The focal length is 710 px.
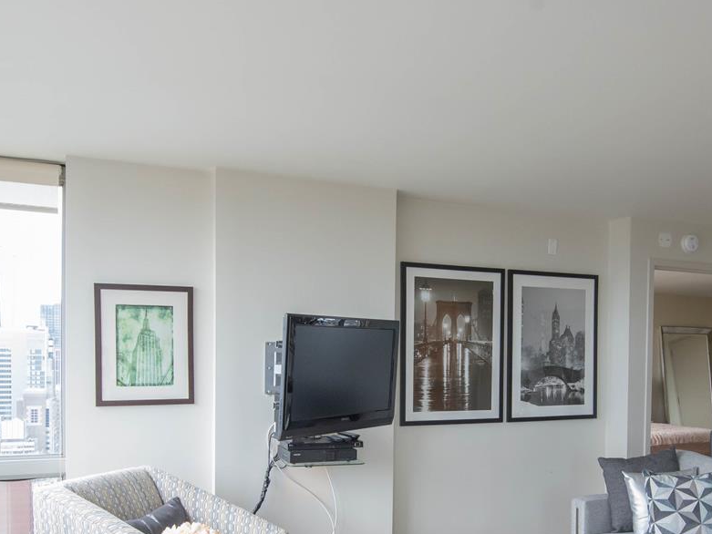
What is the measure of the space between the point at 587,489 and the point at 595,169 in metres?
2.43

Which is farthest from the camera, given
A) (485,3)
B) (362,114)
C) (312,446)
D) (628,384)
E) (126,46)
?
(628,384)

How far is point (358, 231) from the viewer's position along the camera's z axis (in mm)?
4449

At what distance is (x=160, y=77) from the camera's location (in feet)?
9.66

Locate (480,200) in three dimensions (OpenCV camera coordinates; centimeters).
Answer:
(85, -41, 480)

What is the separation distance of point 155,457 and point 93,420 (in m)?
0.38

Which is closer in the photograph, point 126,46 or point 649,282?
point 126,46

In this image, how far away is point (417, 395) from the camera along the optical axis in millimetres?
4608

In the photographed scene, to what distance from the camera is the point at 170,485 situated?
366 cm

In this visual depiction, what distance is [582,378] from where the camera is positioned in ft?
16.5

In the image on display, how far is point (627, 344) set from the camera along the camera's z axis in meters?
4.92

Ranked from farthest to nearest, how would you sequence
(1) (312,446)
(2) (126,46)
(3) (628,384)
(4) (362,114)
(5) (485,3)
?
1. (3) (628,384)
2. (1) (312,446)
3. (4) (362,114)
4. (2) (126,46)
5. (5) (485,3)

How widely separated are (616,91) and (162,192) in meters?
2.47

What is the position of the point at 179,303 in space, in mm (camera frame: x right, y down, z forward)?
(-965, 237, 4098)

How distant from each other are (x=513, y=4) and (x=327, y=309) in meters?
2.39

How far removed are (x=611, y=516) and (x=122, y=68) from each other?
317 cm

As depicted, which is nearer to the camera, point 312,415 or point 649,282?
point 312,415

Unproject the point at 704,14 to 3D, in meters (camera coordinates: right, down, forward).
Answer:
(1.09, -0.77, 2.27)

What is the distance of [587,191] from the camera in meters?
4.46

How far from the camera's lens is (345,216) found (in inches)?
175

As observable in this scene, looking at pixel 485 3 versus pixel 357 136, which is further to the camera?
pixel 357 136

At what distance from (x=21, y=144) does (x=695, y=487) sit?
3865 mm

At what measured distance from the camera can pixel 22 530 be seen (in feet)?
12.7
